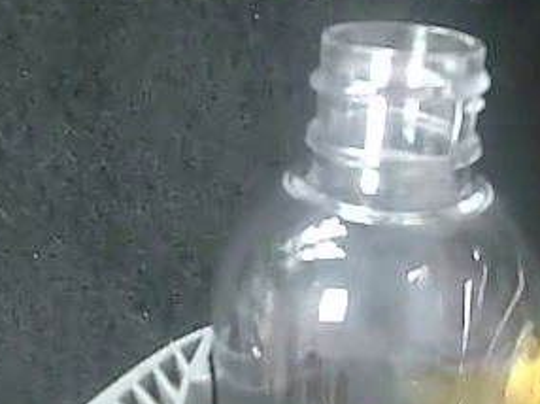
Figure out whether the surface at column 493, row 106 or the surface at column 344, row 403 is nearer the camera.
surface at column 344, row 403

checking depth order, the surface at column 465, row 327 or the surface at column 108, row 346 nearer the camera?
surface at column 465, row 327

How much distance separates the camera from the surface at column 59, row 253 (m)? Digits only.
0.198

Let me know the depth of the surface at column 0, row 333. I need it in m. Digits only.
0.212

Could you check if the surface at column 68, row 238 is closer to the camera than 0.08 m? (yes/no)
No.

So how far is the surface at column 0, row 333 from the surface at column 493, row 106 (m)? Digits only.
0.129

